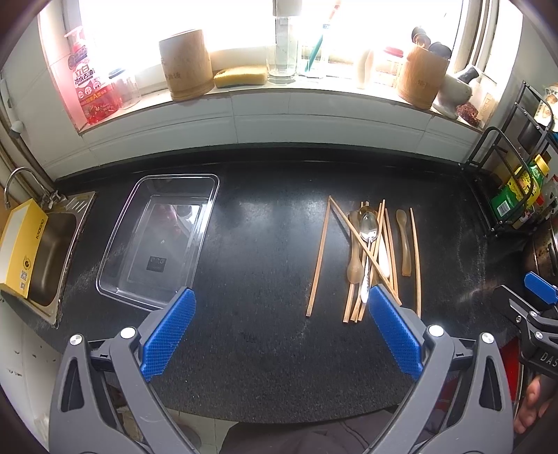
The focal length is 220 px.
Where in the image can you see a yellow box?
[19,247]

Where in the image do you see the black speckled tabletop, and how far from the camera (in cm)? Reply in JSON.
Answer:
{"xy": [264, 349], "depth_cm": 27.8}

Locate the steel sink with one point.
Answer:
(52, 254)

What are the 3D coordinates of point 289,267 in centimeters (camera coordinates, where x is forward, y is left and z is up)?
(34.5, -1.6, -6.6)

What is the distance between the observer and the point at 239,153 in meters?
0.458

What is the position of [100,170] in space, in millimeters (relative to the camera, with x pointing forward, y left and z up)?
(452, 528, 166)

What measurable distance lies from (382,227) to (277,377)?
32.2 cm

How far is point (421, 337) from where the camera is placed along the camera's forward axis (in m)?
0.062

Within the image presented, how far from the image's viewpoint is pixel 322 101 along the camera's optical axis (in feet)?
1.192

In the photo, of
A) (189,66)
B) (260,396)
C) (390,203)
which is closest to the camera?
(260,396)

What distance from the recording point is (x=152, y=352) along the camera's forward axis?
63 millimetres

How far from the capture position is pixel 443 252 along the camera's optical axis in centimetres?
35.3

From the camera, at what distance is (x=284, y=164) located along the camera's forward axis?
1.546 feet

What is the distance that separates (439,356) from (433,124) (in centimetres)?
53.3

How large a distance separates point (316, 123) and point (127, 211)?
434 mm

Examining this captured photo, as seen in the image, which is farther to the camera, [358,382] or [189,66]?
[189,66]

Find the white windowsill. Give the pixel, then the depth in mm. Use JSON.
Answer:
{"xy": [244, 88], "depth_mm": 342}

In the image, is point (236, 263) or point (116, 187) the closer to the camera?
point (236, 263)

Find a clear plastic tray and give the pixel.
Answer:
[115,251]

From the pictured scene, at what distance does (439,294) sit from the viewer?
0.309 meters

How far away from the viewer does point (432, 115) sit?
1.149 ft

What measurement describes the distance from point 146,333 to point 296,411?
0.284 m

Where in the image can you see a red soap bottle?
[87,94]
